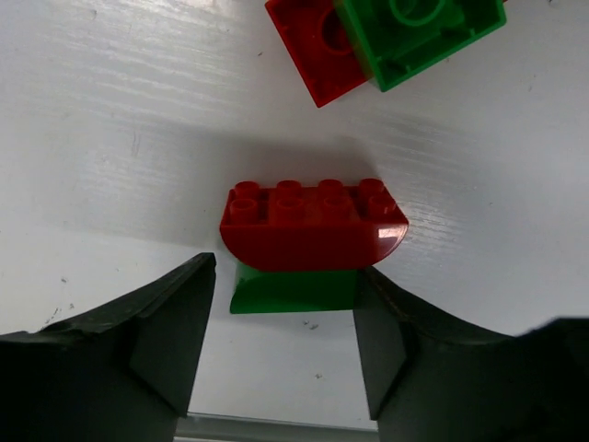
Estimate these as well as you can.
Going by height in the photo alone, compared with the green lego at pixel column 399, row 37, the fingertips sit lower.
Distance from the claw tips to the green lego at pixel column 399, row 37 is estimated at 9 centimetres.
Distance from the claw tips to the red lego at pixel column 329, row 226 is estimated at 4 centimetres.
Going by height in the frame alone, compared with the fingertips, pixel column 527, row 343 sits lower.
